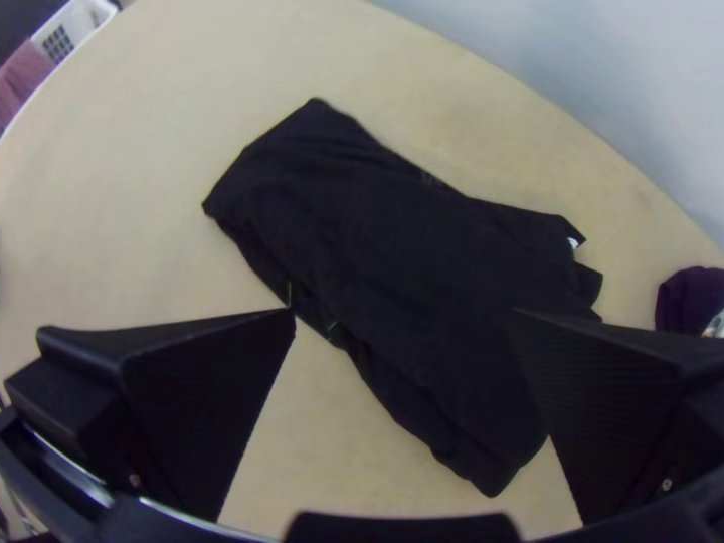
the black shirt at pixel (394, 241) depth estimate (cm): 27.0
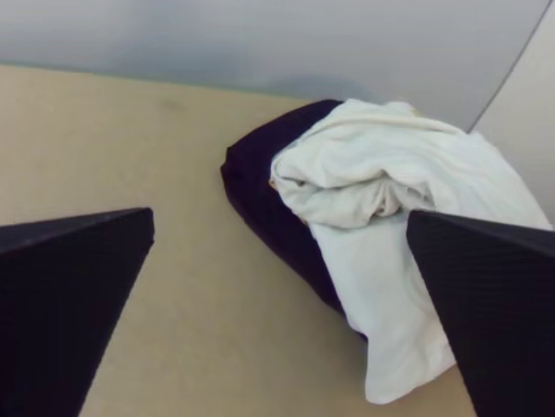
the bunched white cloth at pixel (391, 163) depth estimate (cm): 28.2
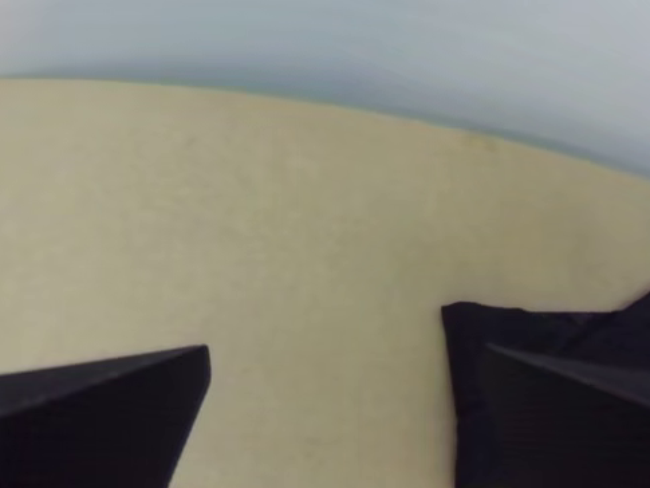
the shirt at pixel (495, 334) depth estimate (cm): 36.4
